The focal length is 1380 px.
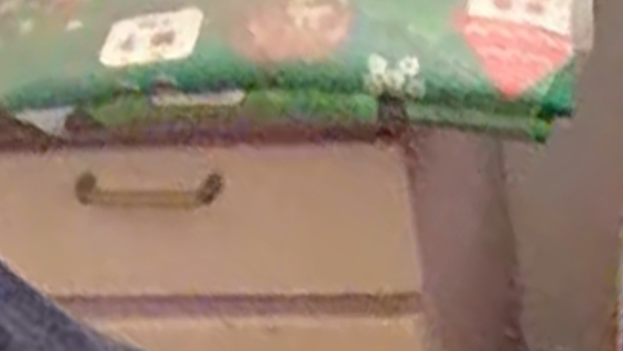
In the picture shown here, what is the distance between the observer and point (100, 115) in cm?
101.0

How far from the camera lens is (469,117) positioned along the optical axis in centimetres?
93.9

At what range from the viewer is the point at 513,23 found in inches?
38.93

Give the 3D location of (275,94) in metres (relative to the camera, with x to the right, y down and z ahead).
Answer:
(-0.025, -0.056, 0.956)

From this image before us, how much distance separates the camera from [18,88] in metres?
1.066

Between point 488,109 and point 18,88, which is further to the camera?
point 18,88

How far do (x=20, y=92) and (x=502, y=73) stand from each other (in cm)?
36.1

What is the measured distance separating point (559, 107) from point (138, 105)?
30.1 cm

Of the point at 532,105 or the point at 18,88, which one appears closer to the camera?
the point at 532,105

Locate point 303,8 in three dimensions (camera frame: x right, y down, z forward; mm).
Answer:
(-6, -121, 1004)

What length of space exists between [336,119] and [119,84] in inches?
6.70

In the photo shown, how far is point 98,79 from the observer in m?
1.018

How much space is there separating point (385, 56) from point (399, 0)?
0.085m

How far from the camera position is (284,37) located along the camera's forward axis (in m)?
0.994

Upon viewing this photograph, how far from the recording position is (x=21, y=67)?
3.546ft

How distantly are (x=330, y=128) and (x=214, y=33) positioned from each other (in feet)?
0.409

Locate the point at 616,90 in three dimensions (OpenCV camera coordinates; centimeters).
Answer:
(31.6, -8.8, 141.5)

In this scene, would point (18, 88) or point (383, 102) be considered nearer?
point (383, 102)

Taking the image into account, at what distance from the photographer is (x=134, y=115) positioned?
1.004m

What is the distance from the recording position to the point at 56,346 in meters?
0.347

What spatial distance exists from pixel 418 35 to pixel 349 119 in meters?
0.083
